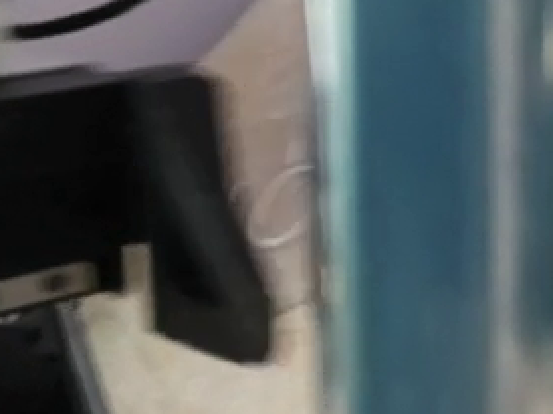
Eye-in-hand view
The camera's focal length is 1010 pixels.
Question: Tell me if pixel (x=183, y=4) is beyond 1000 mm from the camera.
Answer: nope

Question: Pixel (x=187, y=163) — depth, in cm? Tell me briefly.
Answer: In this image, the depth of pixel (x=187, y=163) is roughly 22.3 cm.

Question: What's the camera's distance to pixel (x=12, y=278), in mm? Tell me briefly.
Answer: Pixel (x=12, y=278) appears at a camera distance of 259 mm.

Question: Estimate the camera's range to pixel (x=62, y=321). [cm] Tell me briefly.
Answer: In this image, the depth of pixel (x=62, y=321) is roughly 68.7 cm.

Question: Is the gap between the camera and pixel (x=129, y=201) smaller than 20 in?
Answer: yep

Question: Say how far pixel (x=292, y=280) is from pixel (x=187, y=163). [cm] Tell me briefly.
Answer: A string stretched from pixel (x=292, y=280) to pixel (x=187, y=163) would measure 30.8 cm.

